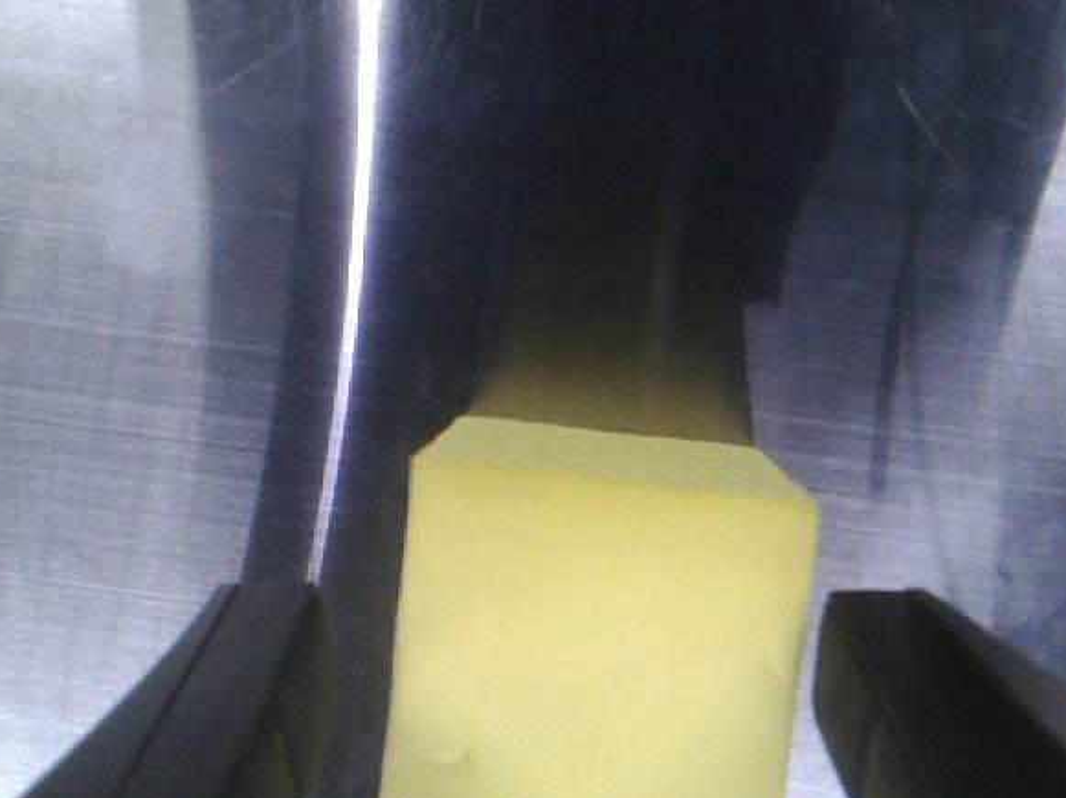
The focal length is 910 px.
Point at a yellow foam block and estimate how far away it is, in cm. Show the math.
Position in the image: (608, 586)
Endpoints: (397, 645), (795, 684)
Apparent size = √((795 − 397)² + (684 − 645)²) = 400 px
Physical size ≈ 5.5 cm
Depth = focal length × physical size / apparent size = 910 × 5.5 / 400 = 12.5 cm
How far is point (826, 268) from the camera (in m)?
0.176
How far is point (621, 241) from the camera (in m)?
0.177
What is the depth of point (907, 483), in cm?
18.0
